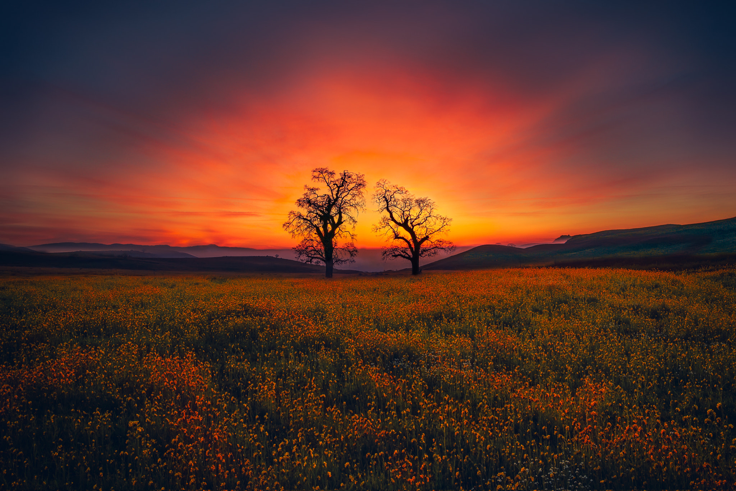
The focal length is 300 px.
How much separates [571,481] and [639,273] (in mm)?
22408

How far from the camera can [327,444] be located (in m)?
3.76

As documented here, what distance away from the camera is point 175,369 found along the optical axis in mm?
5664

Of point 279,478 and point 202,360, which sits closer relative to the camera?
point 279,478

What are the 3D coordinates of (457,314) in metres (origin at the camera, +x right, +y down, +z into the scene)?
(3.04, 2.34, 10.20)

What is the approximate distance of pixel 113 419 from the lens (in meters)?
4.51

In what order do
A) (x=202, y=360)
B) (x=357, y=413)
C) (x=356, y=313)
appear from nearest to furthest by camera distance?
(x=357, y=413) → (x=202, y=360) → (x=356, y=313)

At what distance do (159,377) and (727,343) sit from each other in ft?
40.1

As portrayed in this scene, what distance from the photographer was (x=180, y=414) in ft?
14.2

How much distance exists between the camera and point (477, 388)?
496 cm

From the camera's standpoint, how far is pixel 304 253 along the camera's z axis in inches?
1294

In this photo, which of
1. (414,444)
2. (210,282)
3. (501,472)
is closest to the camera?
(501,472)

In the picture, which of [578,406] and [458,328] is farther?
[458,328]

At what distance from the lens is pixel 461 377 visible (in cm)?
545

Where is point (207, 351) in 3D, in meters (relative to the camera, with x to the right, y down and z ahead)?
(-3.91, 2.59, 7.30)

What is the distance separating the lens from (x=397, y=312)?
412 inches

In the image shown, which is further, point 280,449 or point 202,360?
point 202,360

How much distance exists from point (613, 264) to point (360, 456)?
1639 inches

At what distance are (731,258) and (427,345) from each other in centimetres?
3343

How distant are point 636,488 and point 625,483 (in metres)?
0.11

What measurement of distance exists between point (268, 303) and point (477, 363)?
8.37 metres

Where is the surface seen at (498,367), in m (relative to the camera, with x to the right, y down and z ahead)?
(2.67, 2.48, 6.11)

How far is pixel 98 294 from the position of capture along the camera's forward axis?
14750mm
